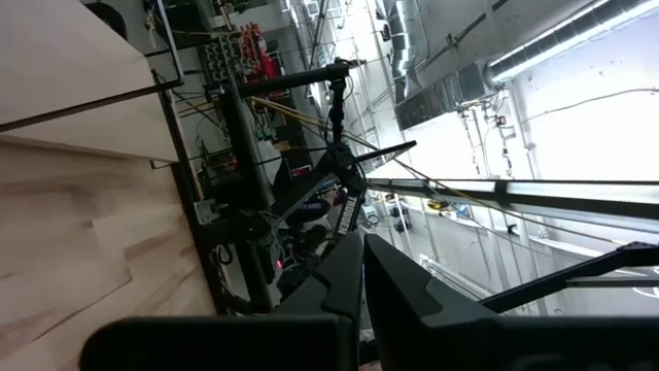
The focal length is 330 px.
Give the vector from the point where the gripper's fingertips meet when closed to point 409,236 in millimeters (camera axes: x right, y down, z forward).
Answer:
(1172, 717, 5025)

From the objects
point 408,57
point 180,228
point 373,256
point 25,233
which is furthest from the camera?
point 408,57

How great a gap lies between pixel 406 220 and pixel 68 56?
5.000m

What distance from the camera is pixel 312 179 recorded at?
774mm

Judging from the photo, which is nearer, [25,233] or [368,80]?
[25,233]

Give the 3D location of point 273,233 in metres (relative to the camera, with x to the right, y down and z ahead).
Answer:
(-0.134, 0.101, 0.755)

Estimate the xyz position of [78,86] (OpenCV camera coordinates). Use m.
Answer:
(-0.284, -0.115, 0.369)

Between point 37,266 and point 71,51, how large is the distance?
0.259 meters

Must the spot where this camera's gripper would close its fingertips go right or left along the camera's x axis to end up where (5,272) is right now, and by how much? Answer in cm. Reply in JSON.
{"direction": "left", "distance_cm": 23.9}

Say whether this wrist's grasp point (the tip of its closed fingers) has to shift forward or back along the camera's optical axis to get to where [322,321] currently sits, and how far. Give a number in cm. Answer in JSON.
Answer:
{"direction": "back", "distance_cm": 7.4}

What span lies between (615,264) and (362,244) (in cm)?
91.4

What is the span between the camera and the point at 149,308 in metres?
0.442

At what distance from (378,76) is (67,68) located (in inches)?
187.56

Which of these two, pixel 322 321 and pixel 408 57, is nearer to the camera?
pixel 322 321

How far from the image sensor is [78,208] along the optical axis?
14.06 inches

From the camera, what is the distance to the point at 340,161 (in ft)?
2.606

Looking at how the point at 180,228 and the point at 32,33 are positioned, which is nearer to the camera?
the point at 32,33

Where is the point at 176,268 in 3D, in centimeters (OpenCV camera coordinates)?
(-27.4, 14.0, 58.4)

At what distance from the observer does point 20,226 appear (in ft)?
0.840

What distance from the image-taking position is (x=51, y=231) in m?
0.292

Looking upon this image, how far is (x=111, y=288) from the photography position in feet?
1.204

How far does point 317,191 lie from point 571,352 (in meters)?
0.769

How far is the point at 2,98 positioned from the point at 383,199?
4904mm

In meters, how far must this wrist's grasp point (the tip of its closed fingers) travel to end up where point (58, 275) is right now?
0.297

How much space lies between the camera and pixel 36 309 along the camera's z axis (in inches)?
9.66

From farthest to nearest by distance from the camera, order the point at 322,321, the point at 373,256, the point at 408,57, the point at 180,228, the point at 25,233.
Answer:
the point at 408,57 > the point at 180,228 > the point at 25,233 > the point at 373,256 > the point at 322,321

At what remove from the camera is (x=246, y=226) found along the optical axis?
75.1cm
